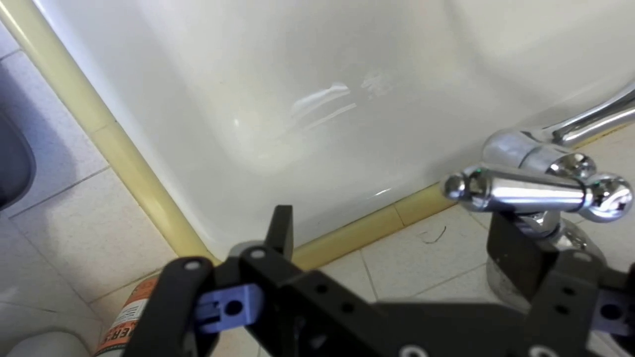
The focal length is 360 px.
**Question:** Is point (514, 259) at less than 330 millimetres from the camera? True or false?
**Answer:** True.

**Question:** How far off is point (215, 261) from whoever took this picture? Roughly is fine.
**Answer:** 381 millimetres.

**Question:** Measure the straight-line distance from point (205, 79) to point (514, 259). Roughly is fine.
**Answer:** 421 millimetres.

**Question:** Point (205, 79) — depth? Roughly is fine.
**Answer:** 461 millimetres.

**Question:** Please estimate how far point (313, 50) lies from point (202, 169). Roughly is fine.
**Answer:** 206 millimetres.

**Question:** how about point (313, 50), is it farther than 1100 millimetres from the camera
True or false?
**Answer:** False.

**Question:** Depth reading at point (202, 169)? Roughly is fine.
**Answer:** 408 millimetres.

